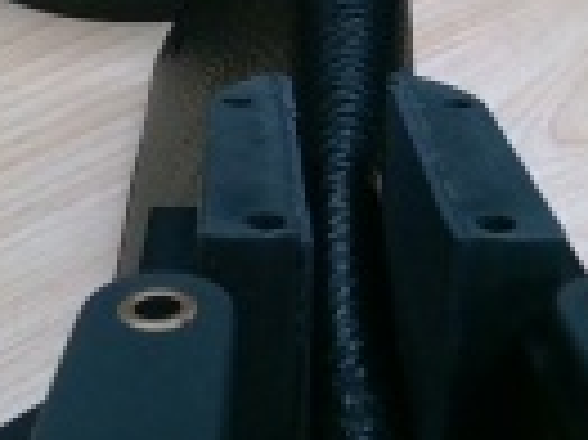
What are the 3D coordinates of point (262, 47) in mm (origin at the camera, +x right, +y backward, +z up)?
(-6, -166, 30)

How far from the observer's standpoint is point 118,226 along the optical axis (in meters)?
0.230

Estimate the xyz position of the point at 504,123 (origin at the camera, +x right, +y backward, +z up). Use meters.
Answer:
(0.057, -0.266, 0.027)

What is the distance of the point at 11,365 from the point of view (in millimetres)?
202

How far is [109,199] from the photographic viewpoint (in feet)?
0.776

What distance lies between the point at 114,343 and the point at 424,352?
3.1 cm

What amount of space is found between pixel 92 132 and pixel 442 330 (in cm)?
18.5

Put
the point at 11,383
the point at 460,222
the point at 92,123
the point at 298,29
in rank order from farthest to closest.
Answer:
the point at 92,123, the point at 11,383, the point at 298,29, the point at 460,222

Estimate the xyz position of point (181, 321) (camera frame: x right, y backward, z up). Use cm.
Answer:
(-0.8, -7.3, -0.7)

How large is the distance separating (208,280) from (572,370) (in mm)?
28

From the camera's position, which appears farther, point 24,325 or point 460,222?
point 24,325

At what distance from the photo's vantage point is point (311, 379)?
9.5cm

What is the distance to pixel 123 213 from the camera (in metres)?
0.234

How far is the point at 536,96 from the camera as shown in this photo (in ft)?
0.903

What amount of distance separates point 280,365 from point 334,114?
54 mm

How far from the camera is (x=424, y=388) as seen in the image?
0.290ft

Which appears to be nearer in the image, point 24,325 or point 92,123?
point 24,325

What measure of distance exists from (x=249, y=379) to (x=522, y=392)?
0.022 metres

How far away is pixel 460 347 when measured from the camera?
0.265 ft

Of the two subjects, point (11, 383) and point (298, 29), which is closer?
point (298, 29)

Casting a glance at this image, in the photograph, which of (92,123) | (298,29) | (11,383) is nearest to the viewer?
(298,29)

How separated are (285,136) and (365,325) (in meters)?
0.020

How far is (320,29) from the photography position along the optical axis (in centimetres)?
14.6
